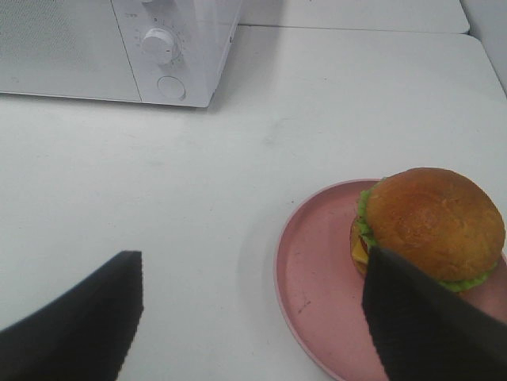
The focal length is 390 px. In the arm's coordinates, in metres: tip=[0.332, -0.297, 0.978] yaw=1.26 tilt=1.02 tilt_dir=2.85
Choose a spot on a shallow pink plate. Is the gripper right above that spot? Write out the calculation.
Shallow pink plate: at (317, 270)
Where the gripper would land: below the image
Error right in the image ≈ 0.060 m
Error up in the image ≈ 0.114 m
Image right, in the arm's axes = (cos(yaw), sin(yaw)) = (cos(1.26), sin(1.26)) = (0.306, 0.952)
Image up, in the arm's axes = (-sin(yaw), cos(yaw)) = (-0.952, 0.306)
Move = error right * image right + error up * image up = 0.060 * (0.306, 0.952) + 0.114 * (-0.952, 0.306) = (-0.090, 0.092) m
Goal = tip + move = (0.332, -0.297) + (-0.090, 0.092) = (0.242, -0.205) m
Distance to move = sqrt((-0.090)^2 + 0.092^2) = 0.129 m
Lined up (within 0.02 m)? 0.129 >= 0.02, so no
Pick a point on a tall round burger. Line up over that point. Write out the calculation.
Tall round burger: at (432, 226)
Where the gripper would land: below the image
Error right in the image ≈ 0.136 m
Error up in the image ≈ 0.107 m
Image right, in the arm's axes = (cos(yaw), sin(yaw)) = (cos(1.26), sin(1.26)) = (0.306, 0.952)
Image up, in the arm's axes = (-sin(yaw), cos(yaw)) = (-0.952, 0.306)
Move = error right * image right + error up * image up = 0.136 * (0.306, 0.952) + 0.107 * (-0.952, 0.306) = (-0.060, 0.162) m
Goal = tip + move = (0.332, -0.297) + (-0.060, 0.162) = (0.272, -0.135) m
Distance to move = sqrt((-0.060)^2 + 0.162^2) = 0.173 m
Lined up to begin with (within 0.02 m)? 0.173 >= 0.02, so no
